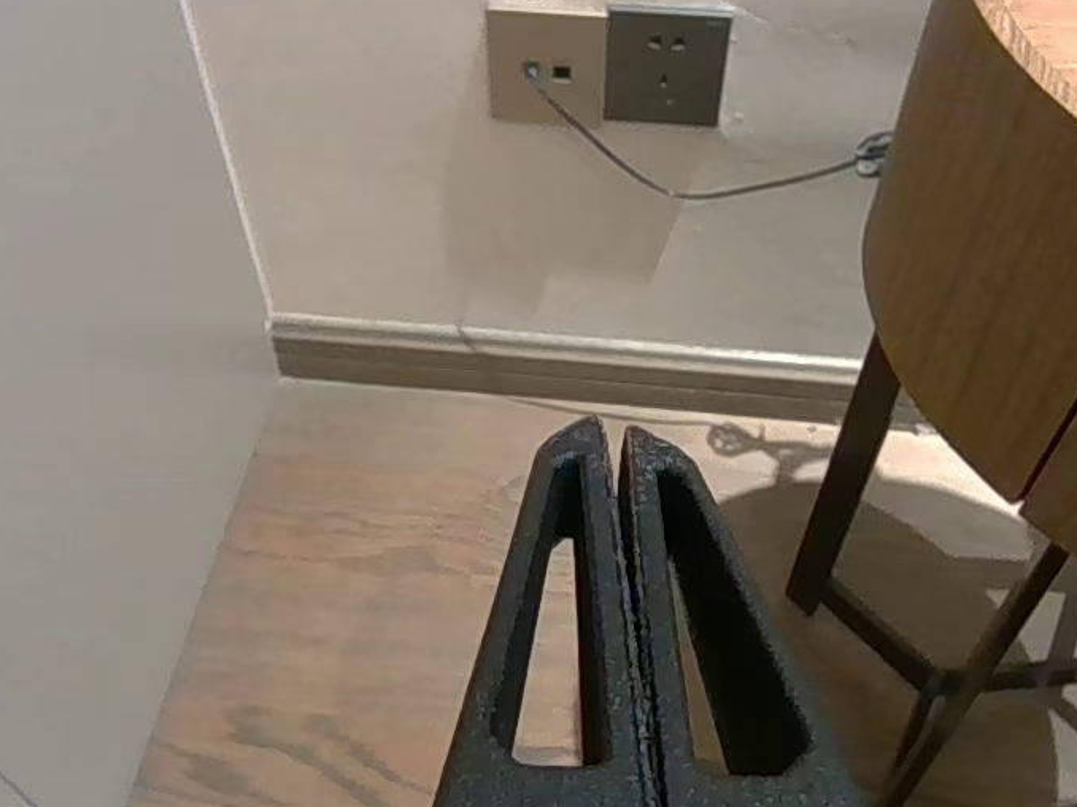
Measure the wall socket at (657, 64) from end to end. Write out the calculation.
Real span ≈ 9.1 cm
Opposite edges: (605, 61), (724, 68)
Span in the image = √((724 − 605)² + (68 − 61)²) = 119 px
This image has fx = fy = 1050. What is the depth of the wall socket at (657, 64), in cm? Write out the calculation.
Distance from the camera = focal length × real span / span in the image = 1050 × 9.1 / 119 = 80.3 cm
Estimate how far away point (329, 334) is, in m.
1.041
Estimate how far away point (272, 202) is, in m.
0.915
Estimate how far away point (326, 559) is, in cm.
102.3
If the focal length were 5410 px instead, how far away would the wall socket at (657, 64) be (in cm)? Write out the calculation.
Distance from the camera = focal length × real span / span in the image = 5410 × 9.1 / 119 = 413.7 cm
